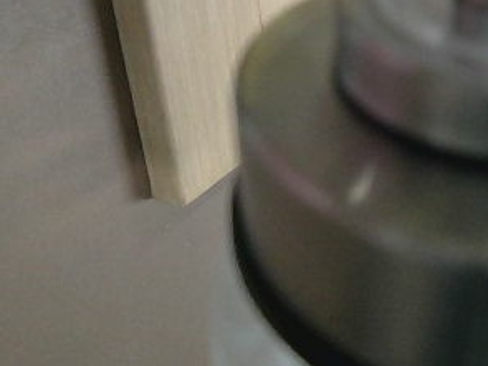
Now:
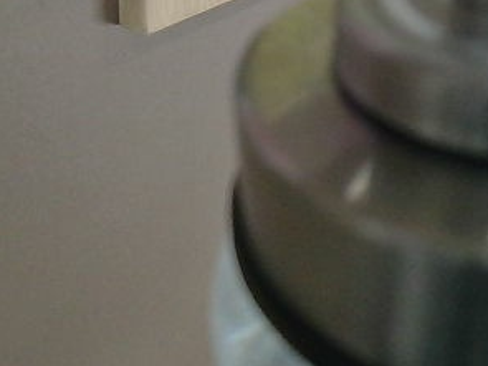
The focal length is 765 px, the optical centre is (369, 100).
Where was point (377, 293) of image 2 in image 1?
moved
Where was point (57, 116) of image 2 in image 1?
[99, 317]
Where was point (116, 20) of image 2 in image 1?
[149, 195]
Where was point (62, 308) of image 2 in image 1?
out of view
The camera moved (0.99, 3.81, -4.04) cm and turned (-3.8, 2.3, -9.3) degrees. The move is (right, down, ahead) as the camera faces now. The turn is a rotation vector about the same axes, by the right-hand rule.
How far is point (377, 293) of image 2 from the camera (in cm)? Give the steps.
Match in image 1: it moved, so can't triangulate
Depth by eye ≈ 20.4 cm
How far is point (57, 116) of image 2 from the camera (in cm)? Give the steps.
Match in image 1: (99, 317)
Lens distortion: small
Corrected for the turn = (99, 317) rotated by (3.8, -2.3, 9.3) degrees = (41, 218)
Shift in y = 218 − 116 = 102 px
Pixels from centre = 218 − 100 = 118 px
Depth = (focal length × move down − pixels from centre × move ahead) ÷ shift = (765 × 3.81 − 118 × (-4.04)) ÷ 102 = (2914.65 − (-476.72)) ÷ 102 = 3391.37 ÷ 102 = 33.2 cm
